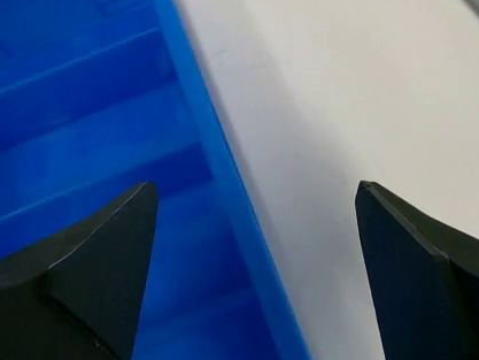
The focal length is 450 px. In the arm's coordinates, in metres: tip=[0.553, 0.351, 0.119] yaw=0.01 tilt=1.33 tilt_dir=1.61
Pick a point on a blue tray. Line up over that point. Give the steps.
Blue tray: at (47, 91)
Where the gripper would land: (265, 225)
Gap right in the picture ~ -0.137 m
Gap up in the picture ~ 0.098 m
Picture right, in the arm's axes = (cos(yaw), sin(yaw)) = (cos(0.01), sin(0.01)) = (1.000, 0.010)
Picture up, in the arm's axes = (-sin(yaw), cos(yaw)) = (-0.010, 1.000)
Move = gap right * picture right + gap up * picture up = -0.137 * (1.000, 0.010) + 0.098 * (-0.010, 1.000) = (-0.138, 0.097) m
New position = tip + move = (0.553, 0.351) + (-0.138, 0.097) = (0.415, 0.448) m
Distance to move = sqrt((-0.138)**2 + 0.097**2) = 0.169 m
Lined up before moving (within 0.02 m)? 0.169 >= 0.02, so no
